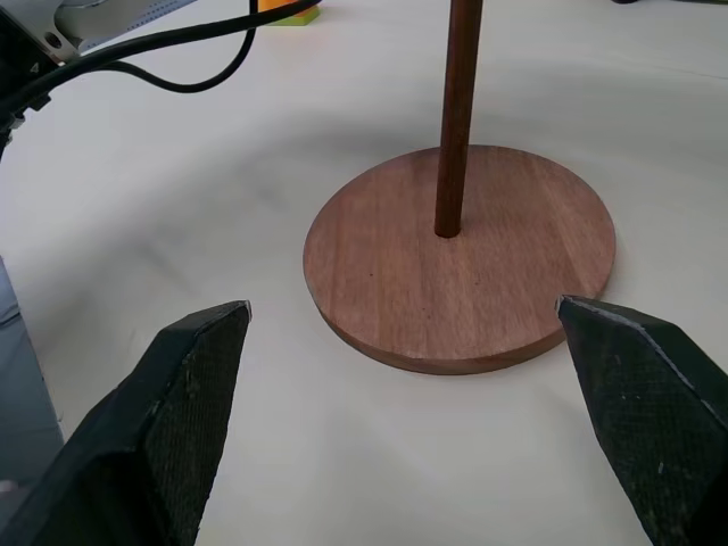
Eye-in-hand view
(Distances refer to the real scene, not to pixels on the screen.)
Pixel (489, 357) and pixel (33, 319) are 24.5 centimetres apart.
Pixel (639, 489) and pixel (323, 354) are 13.6 centimetres apart.
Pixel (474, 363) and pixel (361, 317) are 5.0 centimetres apart.
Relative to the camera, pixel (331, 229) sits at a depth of 23.0 centimetres.
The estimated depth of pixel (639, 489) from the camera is 7.1 centimetres.
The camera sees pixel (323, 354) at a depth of 19.3 centimetres.
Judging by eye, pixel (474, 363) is 16.8 centimetres from the camera.
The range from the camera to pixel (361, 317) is 18.9 centimetres.
